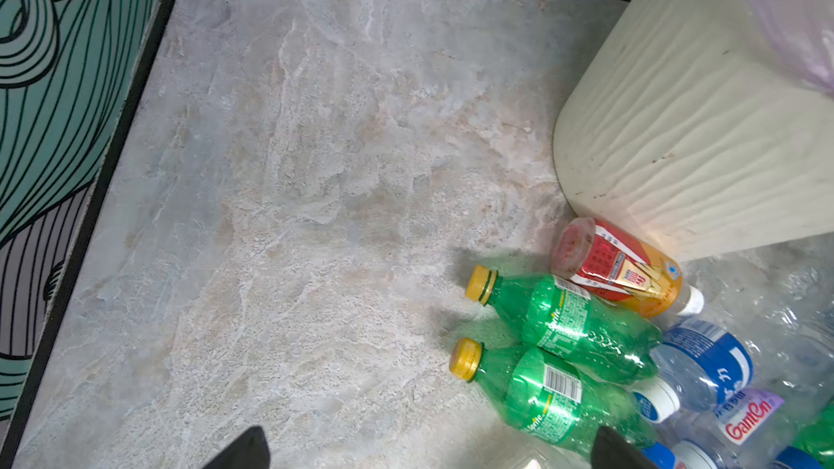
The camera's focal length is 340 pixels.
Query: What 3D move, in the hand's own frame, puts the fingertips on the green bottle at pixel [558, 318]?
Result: 10.5 cm right; 8.0 cm down; 15.3 cm forward
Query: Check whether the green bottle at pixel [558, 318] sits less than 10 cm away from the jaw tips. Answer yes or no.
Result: no
